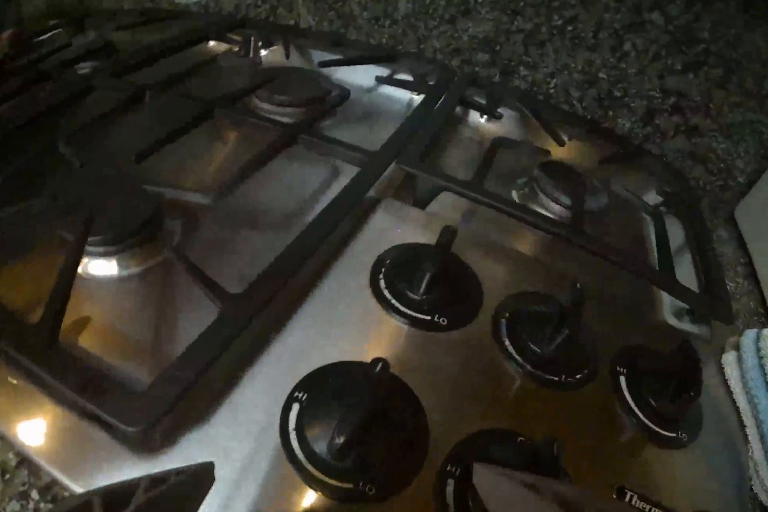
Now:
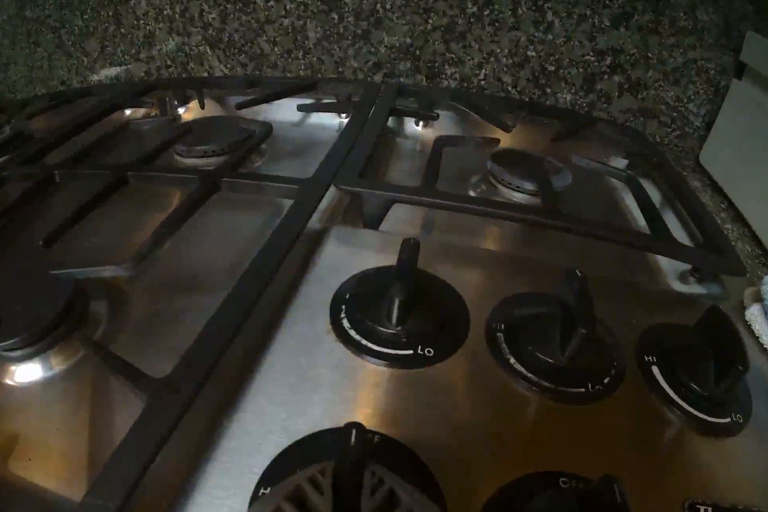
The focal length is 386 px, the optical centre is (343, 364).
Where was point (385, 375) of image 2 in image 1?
[404, 331]
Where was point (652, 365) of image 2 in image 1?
[620, 375]
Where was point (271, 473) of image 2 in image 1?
[304, 384]
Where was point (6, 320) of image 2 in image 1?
[97, 219]
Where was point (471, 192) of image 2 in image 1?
[514, 193]
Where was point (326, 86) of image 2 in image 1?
[405, 62]
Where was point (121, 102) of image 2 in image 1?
[209, 34]
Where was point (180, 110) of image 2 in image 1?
[262, 52]
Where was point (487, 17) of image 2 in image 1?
[569, 33]
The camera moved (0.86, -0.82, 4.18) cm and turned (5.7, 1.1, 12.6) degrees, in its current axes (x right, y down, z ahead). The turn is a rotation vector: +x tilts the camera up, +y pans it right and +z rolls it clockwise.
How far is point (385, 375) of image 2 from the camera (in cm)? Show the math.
Match in image 1: (404, 331)
Lens distortion: small
Corrected for the turn = (404, 331) rotated by (-5.7, -1.1, -12.6) degrees = (392, 358)
Disparity in y = 358 − 375 = -17 px
Pixels from centre = 358 − 364 = -6 px
Depth = (focal length × move down − pixels from centre × move ahead) ÷ disparity = (386 × (-0.82) − (-6) × 4.18) ÷ (-17) = (-316.52 − (-25.08)) ÷ (-17) = -291.44 ÷ (-17) = 17.1 cm
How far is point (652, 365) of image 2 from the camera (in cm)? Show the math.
Match in image 1: (620, 375)
Lens distortion: too large to triangulate
Depth by eye ≈ 16.7 cm
